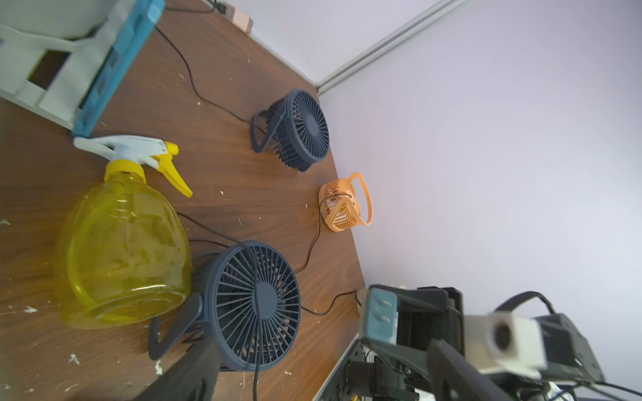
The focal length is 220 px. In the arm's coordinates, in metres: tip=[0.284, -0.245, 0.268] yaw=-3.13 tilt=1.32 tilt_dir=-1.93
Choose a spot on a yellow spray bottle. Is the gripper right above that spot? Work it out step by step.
Yellow spray bottle: at (123, 269)
Spot straight below the gripper: (111, 374)
Gap right in the image ≈ -0.046 m (measured in the arm's xy plane; from this camera angle, the point appears right of the landing spot)
Gap up in the image ≈ 0.055 m
Image right, in the arm's axes = (cos(yaw), sin(yaw)) = (cos(-3.13), sin(-3.13)) = (-1.000, -0.012)
Image up, in the arm's axes = (-sin(yaw), cos(yaw)) = (0.012, -1.000)
Move = gap right × image right + gap up × image up = -0.046 × (-1.000, -0.012) + 0.055 × (0.012, -1.000) = (0.047, -0.054) m
Target = tip + move = (0.284, -0.245) + (0.047, -0.054) = (0.331, -0.299) m
Length of the move = √(0.047² + (-0.054)²) = 0.072 m
Lined up (within 0.02 m)? 0.072 ≥ 0.02, so no
